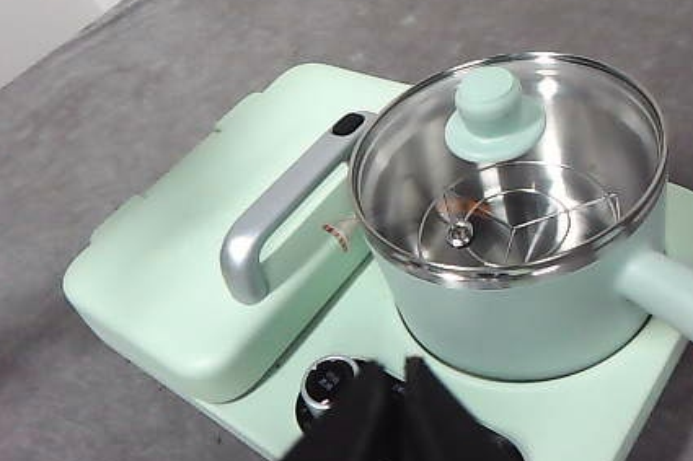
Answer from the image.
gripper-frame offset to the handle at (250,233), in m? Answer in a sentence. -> Move the gripper 0.079 m to the left, 0.089 m down and 0.271 m forward.
